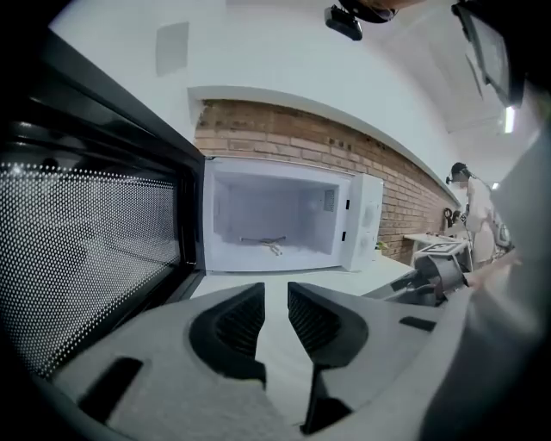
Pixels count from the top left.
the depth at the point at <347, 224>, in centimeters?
30.0 cm.
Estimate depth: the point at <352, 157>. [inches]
27.0 in.
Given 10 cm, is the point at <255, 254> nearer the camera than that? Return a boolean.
False
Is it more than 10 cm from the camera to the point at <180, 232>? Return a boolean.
True
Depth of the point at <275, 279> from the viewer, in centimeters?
27.0 cm.
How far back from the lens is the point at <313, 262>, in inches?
12.0 in.
